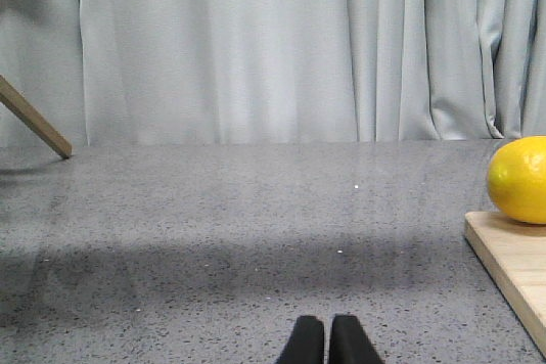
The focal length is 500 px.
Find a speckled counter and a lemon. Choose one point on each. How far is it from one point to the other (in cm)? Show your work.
Speckled counter: at (206, 271), depth ≈ 35.8 cm
Lemon: at (542, 179), depth ≈ 34.1 cm
Offset across the image ≈ 23.9 cm
Depth offset = 35.8 − 34.1 = 1.7 cm
Distance = √(offset across the image² + depth offset²) = √(23.9² + 1.7²) = 24.0 cm
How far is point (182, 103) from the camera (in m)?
0.700
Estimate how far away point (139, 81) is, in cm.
68.3
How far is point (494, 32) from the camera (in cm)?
64.7
